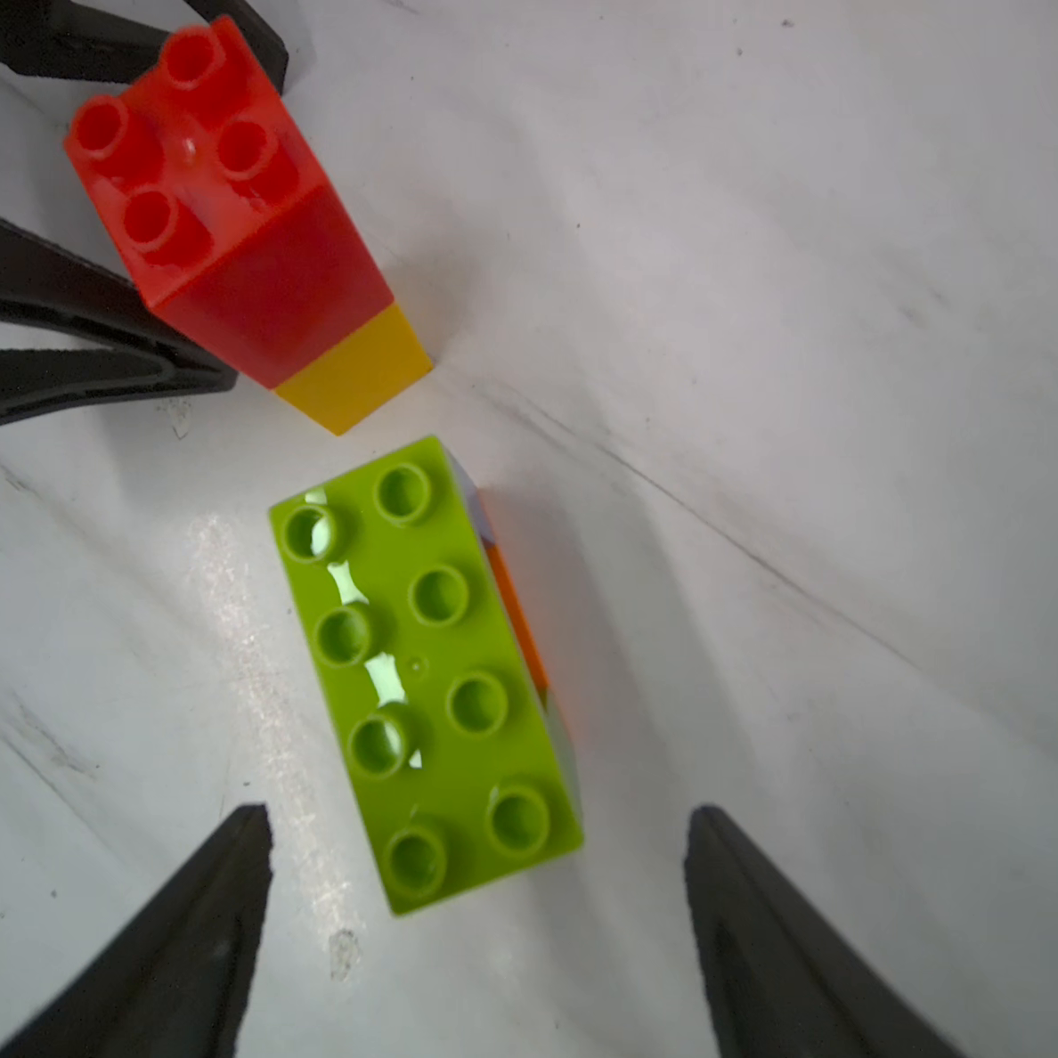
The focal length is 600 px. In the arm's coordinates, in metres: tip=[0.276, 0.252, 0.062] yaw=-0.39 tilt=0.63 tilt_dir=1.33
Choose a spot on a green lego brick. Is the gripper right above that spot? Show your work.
Green lego brick: at (444, 721)
Spot straight below the gripper: (479, 853)
Gap right in the image ≈ -0.004 m
Gap up in the image ≈ 0.020 m
Image right, in the arm's axes = (cos(yaw), sin(yaw)) = (cos(-0.39), sin(-0.39)) = (0.925, -0.380)
Image up, in the arm's axes = (-sin(yaw), cos(yaw)) = (0.380, 0.925)
Move = gap right × image right + gap up × image up = -0.004 × (0.925, -0.380) + 0.020 × (0.380, 0.925) = (0.004, 0.020) m
Target = tip + move = (0.276, 0.252) + (0.004, 0.020) = (0.280, 0.272) m
Distance to move = √(0.004² + 0.020²) = 0.02040 m
Lined up (within 0.02 m)? 0.02040 ≥ 0.02, so no
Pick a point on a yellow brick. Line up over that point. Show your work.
Yellow brick: at (379, 358)
Spot straight below the gripper: (479, 853)
Gap right in the image ≈ -0.026 m
Gap up in the image ≈ 0.090 m
Image right, in the arm's axes = (cos(yaw), sin(yaw)) = (cos(-0.39), sin(-0.39)) = (0.925, -0.380)
Image up, in the arm's axes = (-sin(yaw), cos(yaw)) = (0.380, 0.925)
Move = gap right × image right + gap up × image up = -0.026 × (0.925, -0.380) + 0.090 × (0.380, 0.925) = (0.010, 0.093) m
Target = tip + move = (0.276, 0.252) + (0.010, 0.093) = (0.286, 0.345) m
Distance to move = √(0.010² + 0.093²) = 0.094 m
Lined up before the move (within 0.02 m)? 0.094 ≥ 0.02, so no
